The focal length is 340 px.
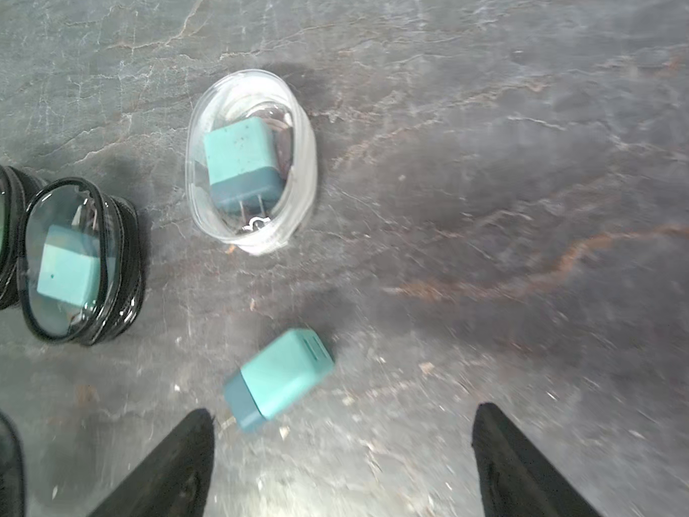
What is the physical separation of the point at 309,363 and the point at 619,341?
0.153 m

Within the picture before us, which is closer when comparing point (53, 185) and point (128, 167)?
point (53, 185)

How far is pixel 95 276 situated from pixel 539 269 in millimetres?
266

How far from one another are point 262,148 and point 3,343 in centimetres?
25.5

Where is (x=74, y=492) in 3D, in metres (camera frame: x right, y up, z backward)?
(-0.177, -0.142, -0.225)

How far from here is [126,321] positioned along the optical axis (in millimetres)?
232

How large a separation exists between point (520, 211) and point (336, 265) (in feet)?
0.360

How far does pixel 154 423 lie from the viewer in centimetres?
22.0

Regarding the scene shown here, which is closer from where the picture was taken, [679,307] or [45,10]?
[679,307]

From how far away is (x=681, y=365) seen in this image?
16.5cm

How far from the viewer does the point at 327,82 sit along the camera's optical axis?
0.234 metres

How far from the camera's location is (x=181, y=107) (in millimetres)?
260

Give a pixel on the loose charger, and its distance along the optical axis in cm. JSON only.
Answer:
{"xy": [282, 378], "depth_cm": 16.5}

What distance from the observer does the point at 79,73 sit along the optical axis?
11.59 inches

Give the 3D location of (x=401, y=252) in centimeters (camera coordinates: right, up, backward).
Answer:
(3.4, 0.4, -20.3)

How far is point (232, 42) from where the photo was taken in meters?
0.260

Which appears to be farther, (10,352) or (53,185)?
(10,352)

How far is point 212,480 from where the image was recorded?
8.9cm
